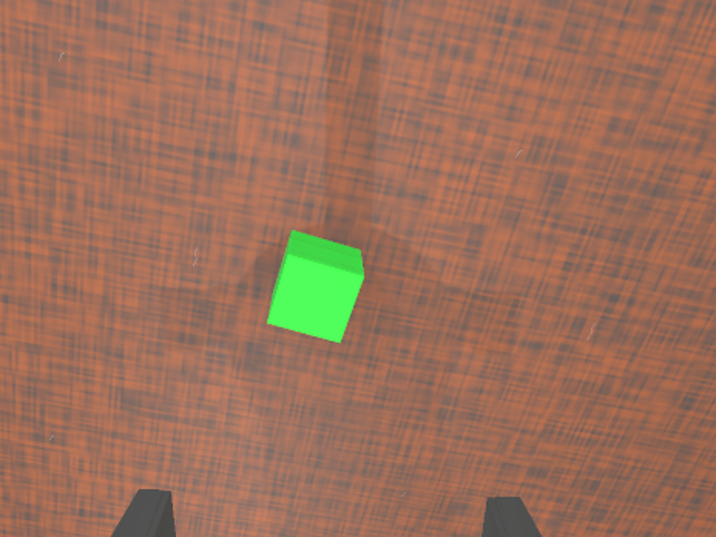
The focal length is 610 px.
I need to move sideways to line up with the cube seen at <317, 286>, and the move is 0.007 m to the left.
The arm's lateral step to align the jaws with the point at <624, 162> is 0.153 m to the right.
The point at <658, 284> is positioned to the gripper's right.
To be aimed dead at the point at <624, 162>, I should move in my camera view up.
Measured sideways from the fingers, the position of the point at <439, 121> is 0.054 m to the right.
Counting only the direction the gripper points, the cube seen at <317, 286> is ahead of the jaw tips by 0.156 m.
